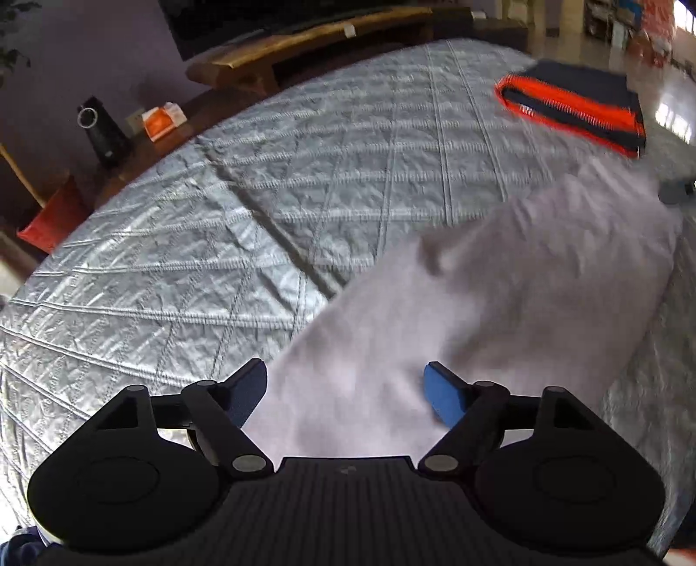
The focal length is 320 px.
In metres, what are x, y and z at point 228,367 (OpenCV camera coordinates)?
(-0.079, 0.048, 0.204)

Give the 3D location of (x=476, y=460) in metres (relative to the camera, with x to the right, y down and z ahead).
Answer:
(0.029, 0.037, 0.063)

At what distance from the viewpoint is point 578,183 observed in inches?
9.60

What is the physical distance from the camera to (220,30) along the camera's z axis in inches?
27.43

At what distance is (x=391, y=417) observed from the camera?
0.167m

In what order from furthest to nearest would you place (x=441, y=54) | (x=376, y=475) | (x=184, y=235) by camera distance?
(x=441, y=54) → (x=184, y=235) → (x=376, y=475)

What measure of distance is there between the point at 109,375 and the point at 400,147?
0.347 meters

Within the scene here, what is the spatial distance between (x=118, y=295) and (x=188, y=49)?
87.5 cm

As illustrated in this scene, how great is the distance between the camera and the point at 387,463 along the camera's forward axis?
0.063 metres

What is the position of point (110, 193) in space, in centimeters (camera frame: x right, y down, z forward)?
(-65.5, -27.8, 69.6)

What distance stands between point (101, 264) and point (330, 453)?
1.090 feet

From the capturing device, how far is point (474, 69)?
41.9cm

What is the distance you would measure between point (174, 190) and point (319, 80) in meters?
0.297

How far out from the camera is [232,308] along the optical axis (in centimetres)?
23.2

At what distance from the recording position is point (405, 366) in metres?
0.178

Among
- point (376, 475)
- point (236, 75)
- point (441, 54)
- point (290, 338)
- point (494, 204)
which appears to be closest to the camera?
point (376, 475)

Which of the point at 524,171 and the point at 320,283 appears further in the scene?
the point at 524,171

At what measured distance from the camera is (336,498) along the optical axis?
5.3 cm

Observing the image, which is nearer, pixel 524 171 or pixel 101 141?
pixel 524 171

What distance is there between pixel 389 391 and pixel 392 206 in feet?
0.499

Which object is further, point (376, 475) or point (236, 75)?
point (236, 75)

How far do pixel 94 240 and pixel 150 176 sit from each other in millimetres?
121

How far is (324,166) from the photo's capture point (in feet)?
1.011
